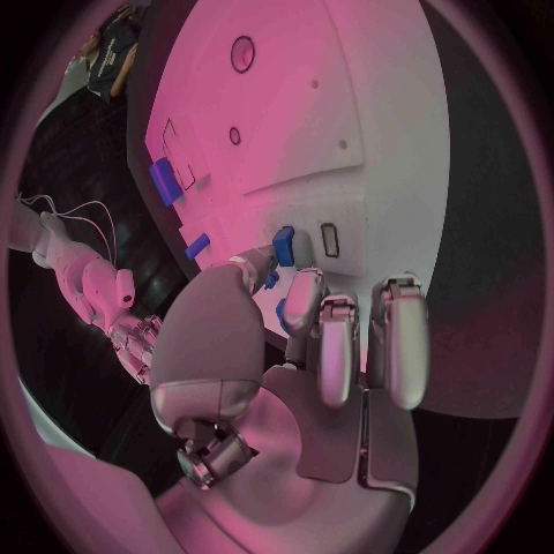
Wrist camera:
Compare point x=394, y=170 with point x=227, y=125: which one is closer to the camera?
Point x=394, y=170
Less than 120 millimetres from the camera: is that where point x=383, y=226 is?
Yes
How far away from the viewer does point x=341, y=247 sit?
Approximately 109 millimetres
